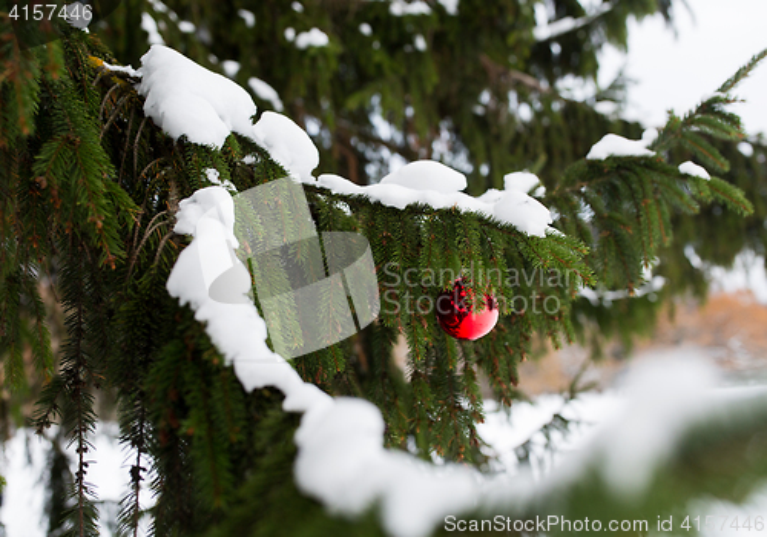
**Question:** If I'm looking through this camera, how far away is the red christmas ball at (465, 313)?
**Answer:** 552 mm.

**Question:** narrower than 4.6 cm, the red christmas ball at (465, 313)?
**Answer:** Nope.

